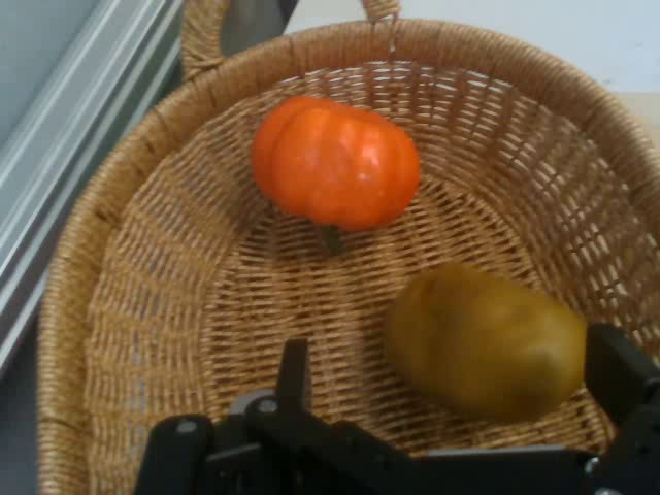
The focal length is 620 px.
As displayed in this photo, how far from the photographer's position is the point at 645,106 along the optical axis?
0.353 metres

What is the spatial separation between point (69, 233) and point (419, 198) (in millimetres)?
173

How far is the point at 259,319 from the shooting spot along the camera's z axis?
1.026 ft

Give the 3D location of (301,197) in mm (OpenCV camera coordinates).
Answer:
(-13, -22, 274)

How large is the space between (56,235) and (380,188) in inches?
8.20

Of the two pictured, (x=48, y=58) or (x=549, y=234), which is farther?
(x=48, y=58)

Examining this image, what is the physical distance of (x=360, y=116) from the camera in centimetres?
28.3

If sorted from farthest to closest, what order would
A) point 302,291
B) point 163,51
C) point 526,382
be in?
point 163,51
point 302,291
point 526,382

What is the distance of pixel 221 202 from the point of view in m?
0.328

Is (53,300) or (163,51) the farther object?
(163,51)

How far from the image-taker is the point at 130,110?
0.417m

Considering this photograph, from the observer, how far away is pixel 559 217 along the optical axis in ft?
0.970

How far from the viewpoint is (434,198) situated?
13.06 inches

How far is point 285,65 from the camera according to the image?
0.309 metres

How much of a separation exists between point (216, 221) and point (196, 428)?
0.215 meters

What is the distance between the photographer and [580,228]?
0.936ft

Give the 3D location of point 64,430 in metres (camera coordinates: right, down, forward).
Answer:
(-0.101, 0.070, 0.239)

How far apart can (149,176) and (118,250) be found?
3.9 cm

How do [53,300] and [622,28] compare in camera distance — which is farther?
[622,28]

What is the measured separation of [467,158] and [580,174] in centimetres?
6.1

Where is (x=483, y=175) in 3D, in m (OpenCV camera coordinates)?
(0.079, -0.037, 0.324)

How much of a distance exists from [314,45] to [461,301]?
0.146 m

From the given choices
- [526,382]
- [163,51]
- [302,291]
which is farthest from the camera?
[163,51]
